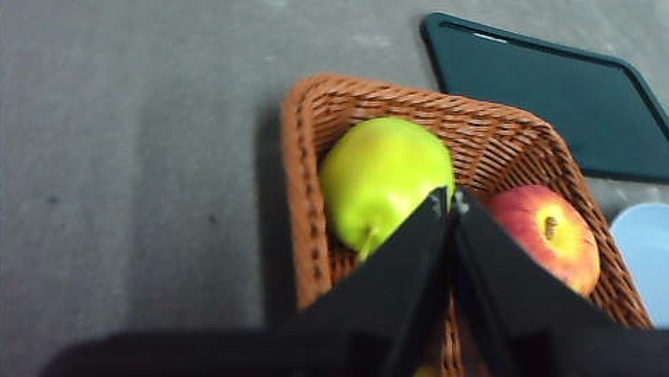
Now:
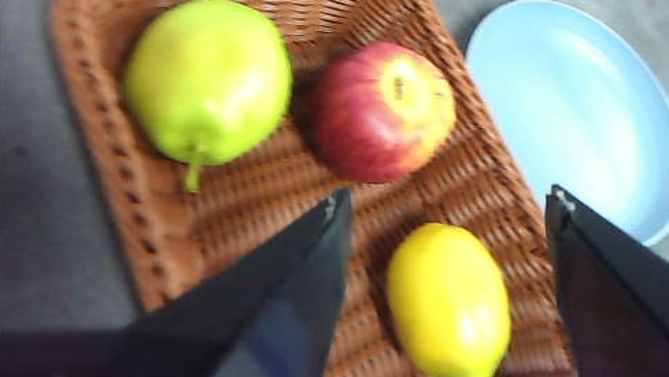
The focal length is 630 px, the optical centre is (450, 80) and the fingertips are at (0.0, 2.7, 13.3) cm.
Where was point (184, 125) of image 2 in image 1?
[366, 205]
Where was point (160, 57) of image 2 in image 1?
[360, 146]
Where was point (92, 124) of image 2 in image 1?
[297, 188]
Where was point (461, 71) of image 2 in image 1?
[605, 236]
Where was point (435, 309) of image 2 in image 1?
out of view
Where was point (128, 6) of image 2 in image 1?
[334, 115]
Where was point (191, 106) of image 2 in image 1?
[375, 190]
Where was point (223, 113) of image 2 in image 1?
[399, 203]
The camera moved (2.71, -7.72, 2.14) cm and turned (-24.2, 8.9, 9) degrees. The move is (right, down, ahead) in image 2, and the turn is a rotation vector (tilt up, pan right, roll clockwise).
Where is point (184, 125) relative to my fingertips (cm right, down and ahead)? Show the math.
In image 1: (366, 205)
Lens distortion: small
Corrected for the turn = (366, 205) rotated by (24.2, -8.9, -9) degrees = (262, -45)
Parallax in y = -45 − 125 = -170 px
Pixels from centre = -45 − 80 = -125 px
Depth = (focal length × move down − pixels from centre × move ahead) ÷ parallax = (630 × (-7.72) − (-125) × 2.14) ÷ (-170) = (-4863.6 − (-267.5)) ÷ (-170) = -4596.1 ÷ (-170) = 27.0 cm
Right of the camera = (x − centre x) × depth ÷ focal length = (184 − 450) × 27.0 ÷ 630 = -11.4 cm
Down from the camera = (y − centre y) × depth ÷ focal length = (125 − 80) × 27.0 ÷ 630 = 1.9 cm
Offset = (right, down, depth) − fingertips = (-11.4, 1.9, 27.0) − (0.0, 2.7, 13.3) = (-11.4, -0.8, 13.7) cm
Between the fingers? no
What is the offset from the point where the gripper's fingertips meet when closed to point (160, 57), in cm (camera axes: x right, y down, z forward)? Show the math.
In image 1: (360, 146)
Lens distortion: small
Corrected for the turn = (360, 146) rotated by (24.2, -8.9, -9) degrees = (240, -106)
Parallax in y = -106 − 57 = -163 px
Pixels from centre = -106 − 80 = -186 px
Depth = (focal length × move down − pixels from centre × move ahead) ÷ parallax = (630 × (-7.72) − (-186) × 2.14) ÷ (-163) = (-4863.6 − (-398.04)) ÷ (-163) = -4465.56 ÷ (-163) = 27.4 cm
Right of the camera = (x − centre x) × depth ÷ focal length = (160 − 450) × 27.4 ÷ 630 = -12.6 cm
Down from the camera = (y − centre y) × depth ÷ focal length = (57 − 80) × 27.4 ÷ 630 = -1.0 cm
Offset = (right, down, depth) − fingertips = (-12.6, -1.0, 27.4) − (0.0, 2.7, 13.3) = (-12.6, -3.7, 14.1) cm
Between the fingers? no
